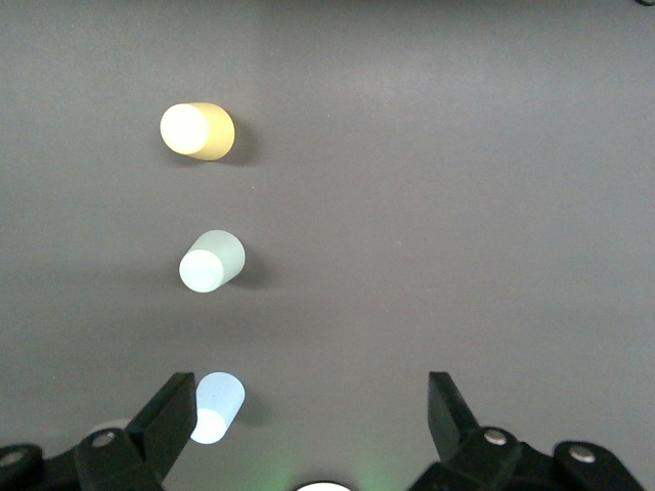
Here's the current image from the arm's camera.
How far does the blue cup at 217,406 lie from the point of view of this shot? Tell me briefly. The blue cup at 217,406 has a depth from the camera of 556 millimetres.
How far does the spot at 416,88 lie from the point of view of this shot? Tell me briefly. The spot at 416,88 has a depth from the camera of 522 millimetres.
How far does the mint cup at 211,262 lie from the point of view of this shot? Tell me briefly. The mint cup at 211,262 has a depth from the camera of 493 millimetres.
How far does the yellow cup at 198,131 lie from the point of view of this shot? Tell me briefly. The yellow cup at 198,131 has a depth from the camera of 455 millimetres.
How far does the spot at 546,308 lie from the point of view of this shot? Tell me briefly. The spot at 546,308 has a depth from the camera of 602 millimetres.
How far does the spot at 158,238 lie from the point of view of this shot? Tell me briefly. The spot at 158,238 has a depth from the camera of 570 millimetres.
